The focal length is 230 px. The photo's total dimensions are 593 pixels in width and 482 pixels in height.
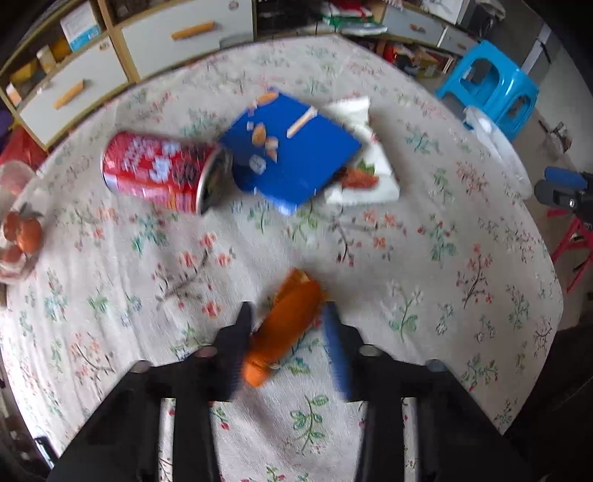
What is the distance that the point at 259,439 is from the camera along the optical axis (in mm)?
101

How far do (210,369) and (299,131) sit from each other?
5.85 inches

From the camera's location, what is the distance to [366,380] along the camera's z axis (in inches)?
2.50

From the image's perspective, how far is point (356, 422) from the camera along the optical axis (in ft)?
0.357

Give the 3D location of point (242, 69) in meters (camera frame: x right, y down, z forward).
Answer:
(-0.059, -0.220, 0.210)

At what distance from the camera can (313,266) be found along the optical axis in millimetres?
141

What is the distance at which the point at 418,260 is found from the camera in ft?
0.475

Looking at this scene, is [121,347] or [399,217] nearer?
[121,347]

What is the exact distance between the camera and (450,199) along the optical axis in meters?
0.164

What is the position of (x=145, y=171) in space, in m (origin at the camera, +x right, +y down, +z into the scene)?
(-0.083, -0.045, 0.105)

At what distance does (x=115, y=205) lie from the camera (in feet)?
0.473

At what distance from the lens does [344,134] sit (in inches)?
5.39

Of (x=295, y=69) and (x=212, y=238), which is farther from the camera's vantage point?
(x=295, y=69)

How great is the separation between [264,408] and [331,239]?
11.5cm

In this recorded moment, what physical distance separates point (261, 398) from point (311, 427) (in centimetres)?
3.7

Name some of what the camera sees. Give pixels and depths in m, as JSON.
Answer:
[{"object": "red can", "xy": [162, 172], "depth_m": 0.106}, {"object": "blue box", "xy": [292, 148], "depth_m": 0.142}, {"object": "orange peel", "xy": [285, 326], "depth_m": 0.108}, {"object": "white wrapper", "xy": [365, 174], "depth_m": 0.146}]

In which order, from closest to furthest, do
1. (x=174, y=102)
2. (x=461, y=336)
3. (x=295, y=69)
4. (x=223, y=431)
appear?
(x=223, y=431)
(x=461, y=336)
(x=174, y=102)
(x=295, y=69)

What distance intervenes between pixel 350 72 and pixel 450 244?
240 millimetres
